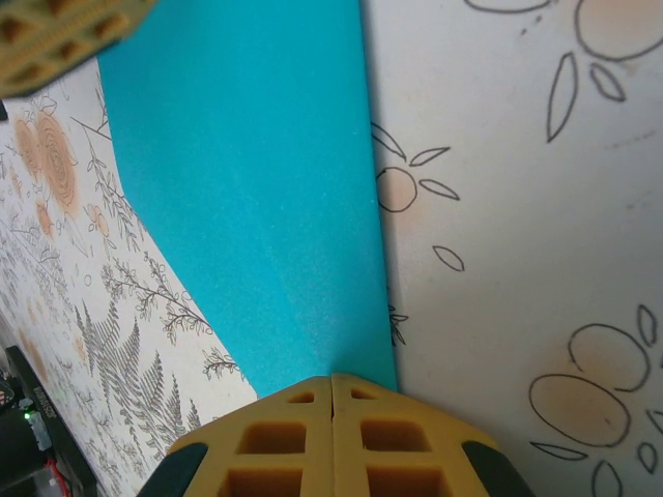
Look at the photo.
camera to the surface at (x=332, y=139) longer than camera to the surface at (x=33, y=375)?
[A] Yes [B] No
B
What distance separates the surface at (x=8, y=329) from the camera?
[A] 4.7 cm [B] 20.8 cm [C] 43.8 cm [D] 9.9 cm
C
Which is the more distant of the surface at (x=138, y=48) and the surface at (x=413, y=196)?
[A] the surface at (x=413, y=196) [B] the surface at (x=138, y=48)
B
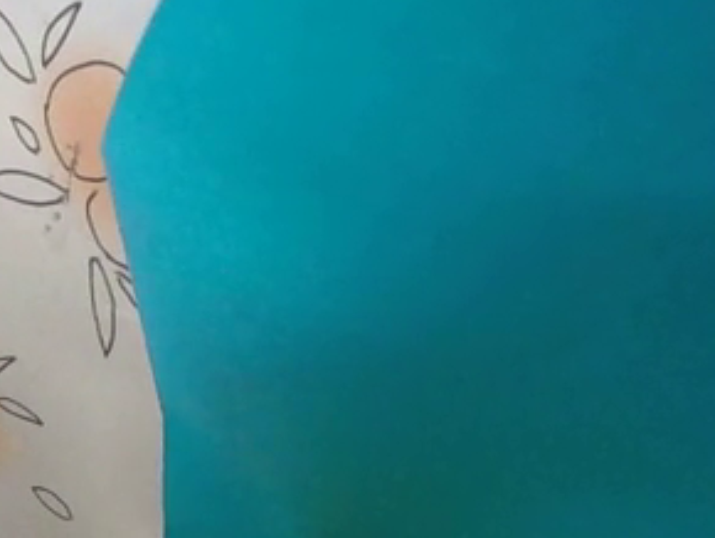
What distance separates the surface at (x=523, y=252) from the camera?
[A] 6.6 cm [B] 9.6 cm
A
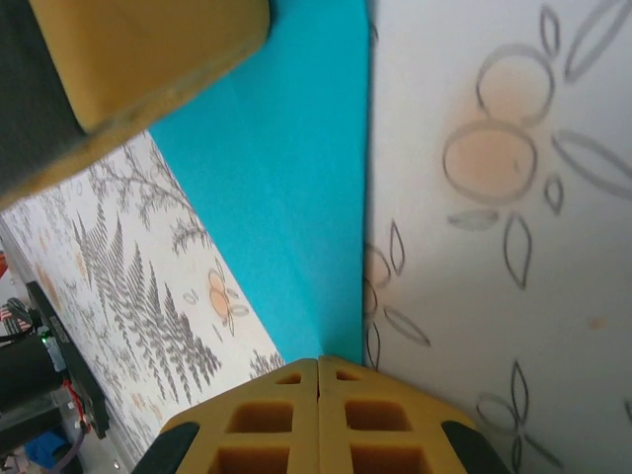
What distance separates the surface at (x=252, y=238) from the camera?
[A] 9.9 cm [B] 20.5 cm
A
